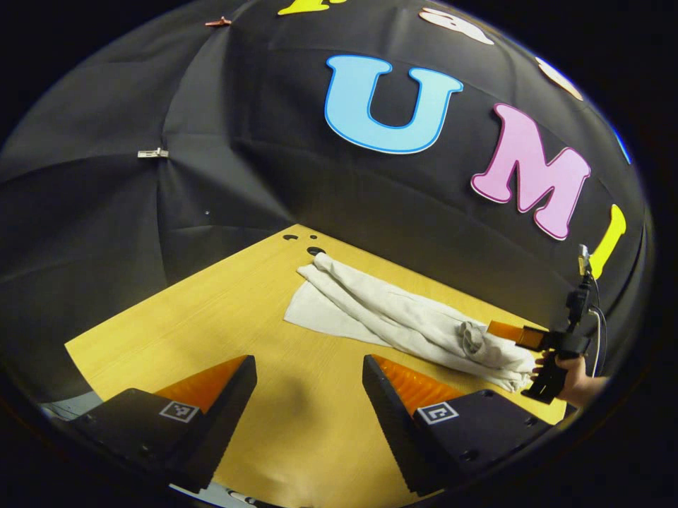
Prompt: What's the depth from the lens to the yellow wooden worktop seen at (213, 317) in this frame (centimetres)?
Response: About 30.3 cm.

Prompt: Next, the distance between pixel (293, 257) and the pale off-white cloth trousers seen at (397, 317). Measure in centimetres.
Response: About 30.2 cm.

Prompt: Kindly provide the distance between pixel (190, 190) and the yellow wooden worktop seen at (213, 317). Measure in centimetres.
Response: About 52.8 cm.

